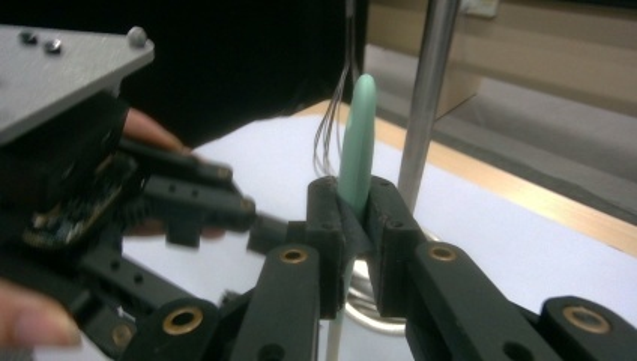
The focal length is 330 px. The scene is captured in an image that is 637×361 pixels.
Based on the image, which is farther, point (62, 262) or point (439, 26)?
point (439, 26)

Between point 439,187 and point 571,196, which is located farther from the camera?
point 571,196

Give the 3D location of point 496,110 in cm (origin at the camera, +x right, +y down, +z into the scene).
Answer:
(113.1, -44.1, 205.5)

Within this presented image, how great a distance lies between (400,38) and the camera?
6.380ft

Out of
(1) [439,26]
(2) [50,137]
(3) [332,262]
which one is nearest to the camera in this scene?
(3) [332,262]

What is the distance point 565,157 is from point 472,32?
0.80 metres

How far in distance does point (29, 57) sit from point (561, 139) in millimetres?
2231

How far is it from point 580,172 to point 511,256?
5.276 ft

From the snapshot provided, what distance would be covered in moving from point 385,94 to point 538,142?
3.156 feet

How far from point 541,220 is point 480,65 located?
144.8 cm

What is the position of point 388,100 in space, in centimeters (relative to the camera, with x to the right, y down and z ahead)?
(47.2, -53.6, 218.1)

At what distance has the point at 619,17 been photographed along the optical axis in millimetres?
1187

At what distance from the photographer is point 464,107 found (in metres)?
2.09

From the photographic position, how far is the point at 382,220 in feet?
0.27

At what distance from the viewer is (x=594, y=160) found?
1640mm

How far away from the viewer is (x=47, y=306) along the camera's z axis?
101mm

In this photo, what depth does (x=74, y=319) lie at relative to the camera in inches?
4.07

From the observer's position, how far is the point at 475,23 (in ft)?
5.01

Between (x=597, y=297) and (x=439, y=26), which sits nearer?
(x=439, y=26)

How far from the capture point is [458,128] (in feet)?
6.26

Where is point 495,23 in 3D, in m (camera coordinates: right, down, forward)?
(0.805, -0.713, 1.472)

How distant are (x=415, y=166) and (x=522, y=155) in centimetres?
173.8

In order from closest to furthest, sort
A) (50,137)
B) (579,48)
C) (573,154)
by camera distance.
(50,137) → (579,48) → (573,154)
